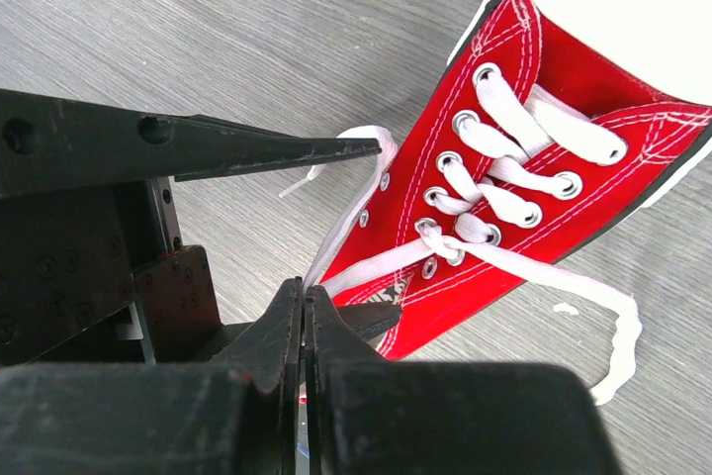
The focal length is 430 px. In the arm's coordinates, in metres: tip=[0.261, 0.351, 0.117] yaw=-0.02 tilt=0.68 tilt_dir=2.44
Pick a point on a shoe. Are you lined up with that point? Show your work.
Shoe: at (562, 131)
Spot straight below the gripper: (372, 227)
Error right in the picture ≈ 0.064 m
Error up in the picture ≈ 0.051 m
Picture right, in the arm's axes = (cos(yaw), sin(yaw)) = (cos(-0.02), sin(-0.02)) = (1.000, -0.020)
Picture up, in the arm's axes = (-sin(yaw), cos(yaw)) = (0.020, 1.000)
Move = error right × picture right + error up × picture up = 0.064 × (1.000, -0.020) + 0.051 × (0.020, 1.000) = (0.065, 0.050) m
Target = tip + move = (0.261, 0.351) + (0.065, 0.050) = (0.326, 0.401) m
Length of the move = √(0.065² + 0.050²) = 0.082 m
Lined up (within 0.02 m)? 0.082 ≥ 0.02, so no
